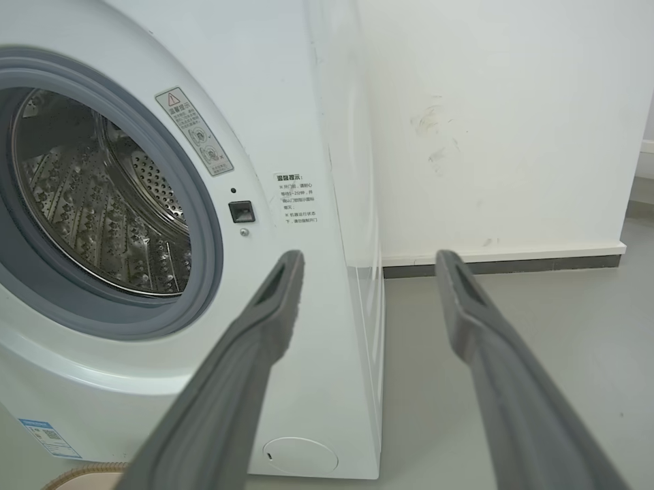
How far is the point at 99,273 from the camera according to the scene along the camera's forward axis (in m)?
0.561

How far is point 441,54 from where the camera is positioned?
74.3 centimetres

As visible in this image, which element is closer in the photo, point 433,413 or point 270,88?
point 270,88

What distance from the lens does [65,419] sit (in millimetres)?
572

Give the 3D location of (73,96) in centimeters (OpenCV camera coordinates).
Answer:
(-23.0, -13.6, 32.2)

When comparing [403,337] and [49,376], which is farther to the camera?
[403,337]

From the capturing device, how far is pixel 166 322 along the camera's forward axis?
445mm

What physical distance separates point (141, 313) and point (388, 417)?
18.41 inches

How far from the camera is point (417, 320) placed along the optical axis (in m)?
0.866

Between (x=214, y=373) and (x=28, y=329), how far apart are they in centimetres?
59.5

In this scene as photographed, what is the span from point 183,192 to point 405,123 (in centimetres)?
64.6

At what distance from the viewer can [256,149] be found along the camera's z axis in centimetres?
29.5

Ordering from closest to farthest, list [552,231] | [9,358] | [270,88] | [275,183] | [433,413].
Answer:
[270,88]
[275,183]
[9,358]
[433,413]
[552,231]

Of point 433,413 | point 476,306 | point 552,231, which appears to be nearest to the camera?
point 476,306

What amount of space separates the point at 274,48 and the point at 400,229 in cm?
77.1

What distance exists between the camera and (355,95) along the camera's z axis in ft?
1.569

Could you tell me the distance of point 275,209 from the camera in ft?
1.045

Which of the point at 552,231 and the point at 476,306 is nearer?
the point at 476,306

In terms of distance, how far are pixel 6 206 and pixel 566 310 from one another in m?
1.098

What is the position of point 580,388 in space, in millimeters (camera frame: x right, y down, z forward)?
(493, 282, 600)

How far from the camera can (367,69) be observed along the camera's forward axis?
78.4cm

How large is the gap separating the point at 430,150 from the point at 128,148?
0.694 metres

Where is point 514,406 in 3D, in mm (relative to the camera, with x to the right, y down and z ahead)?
(37, 33, 64)
